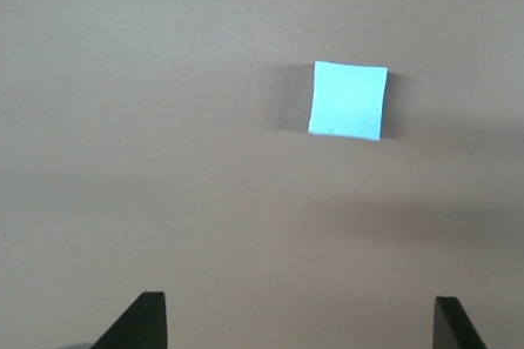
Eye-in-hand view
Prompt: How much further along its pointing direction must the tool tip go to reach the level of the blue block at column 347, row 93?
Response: 21.6 cm

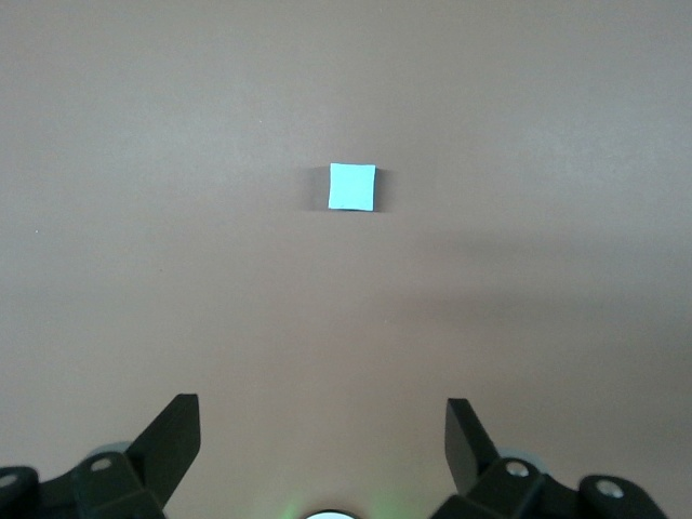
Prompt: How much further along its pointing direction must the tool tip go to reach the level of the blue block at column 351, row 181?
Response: 39.7 cm

